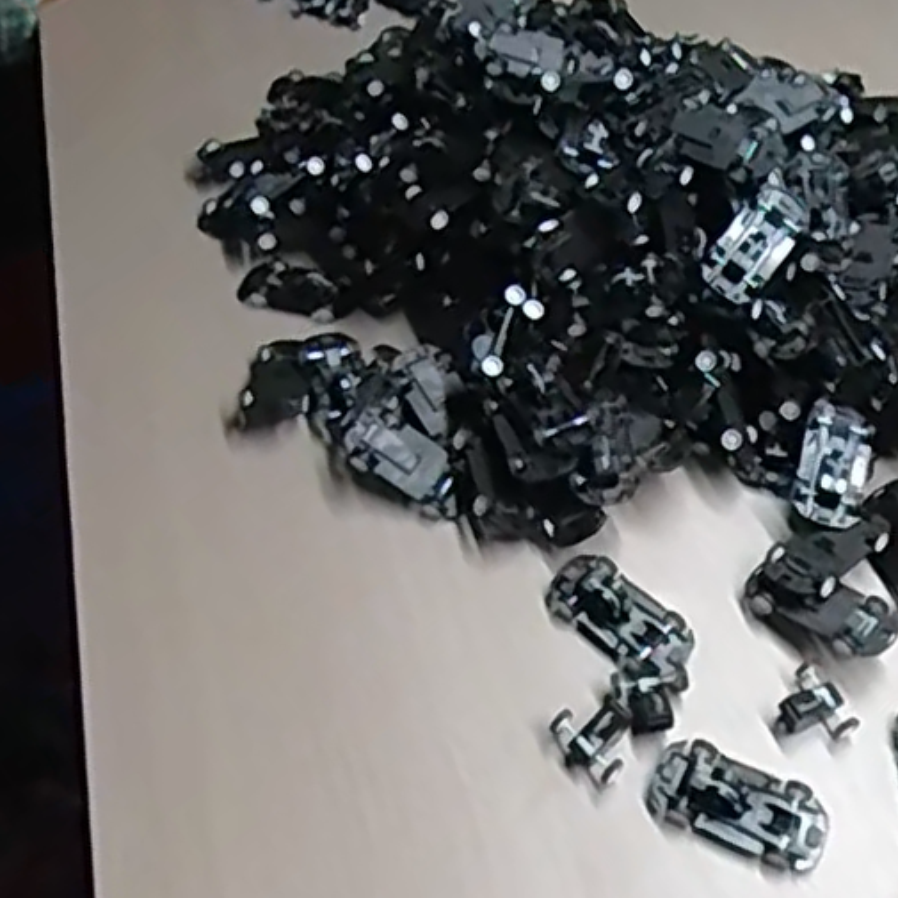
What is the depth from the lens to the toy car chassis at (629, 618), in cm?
46.3
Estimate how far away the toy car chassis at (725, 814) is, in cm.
40.6
